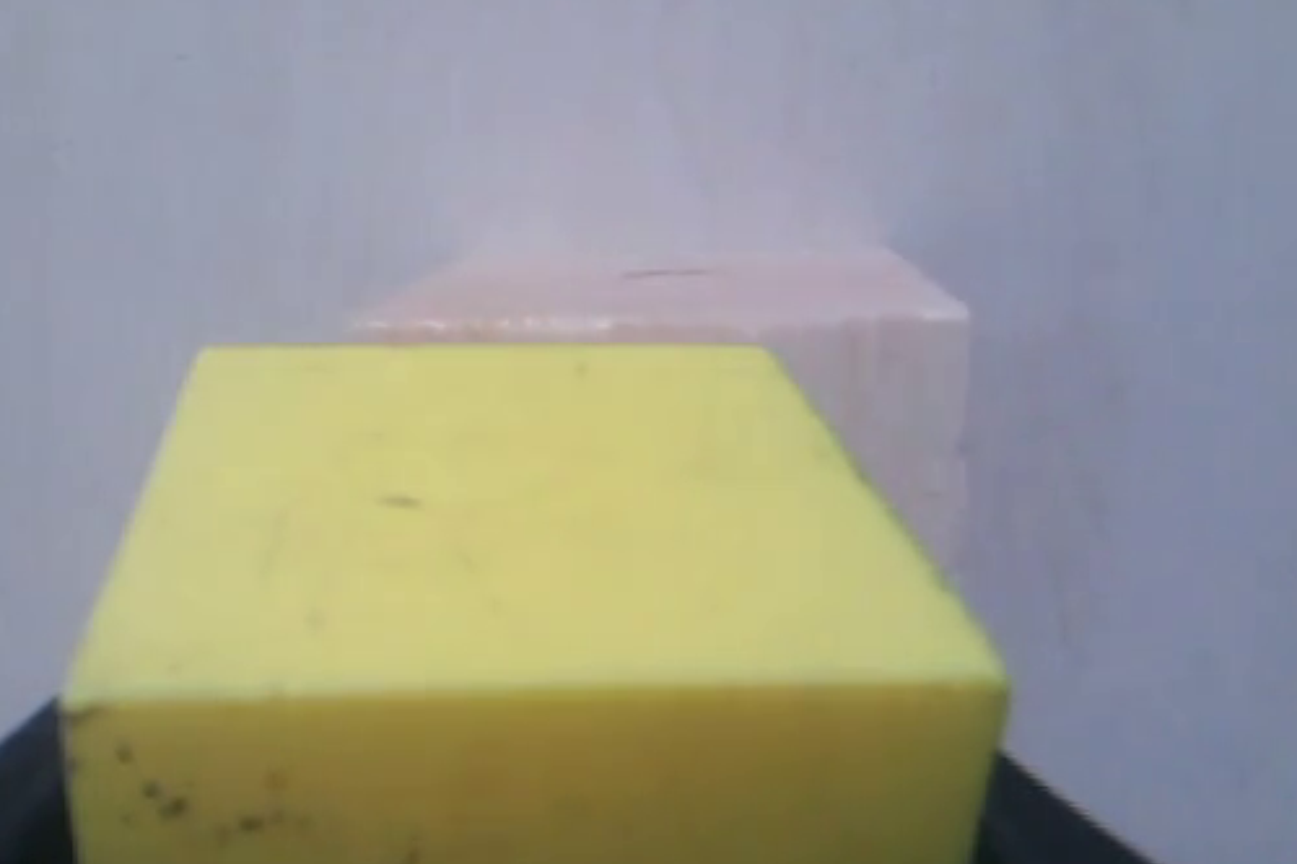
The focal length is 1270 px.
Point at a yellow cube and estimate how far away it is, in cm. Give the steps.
Location: (535, 725)
Endpoints: (63, 717), (1002, 717)
Apparent size = 1002 - 63 = 939 px
Physical size ~ 5.4 cm
Distance from the camera = focal length * physical size / apparent size = 1270 * 5.4 / 939 = 7.3 cm
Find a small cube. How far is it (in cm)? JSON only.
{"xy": [867, 336], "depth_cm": 15.2}
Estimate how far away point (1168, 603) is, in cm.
23.3
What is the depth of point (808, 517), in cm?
9.1
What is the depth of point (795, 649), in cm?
7.7
